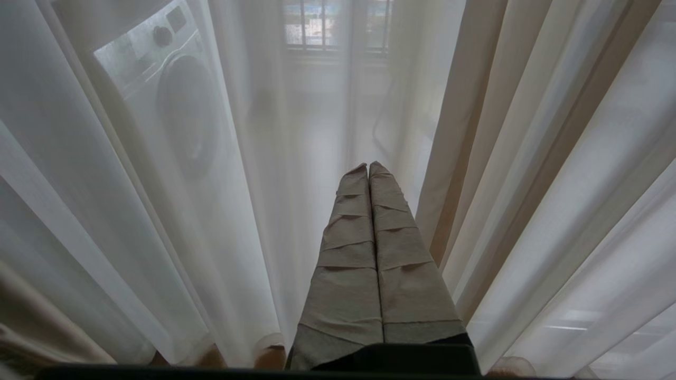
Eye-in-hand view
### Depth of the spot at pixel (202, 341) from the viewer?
Approximately 107.9 cm.

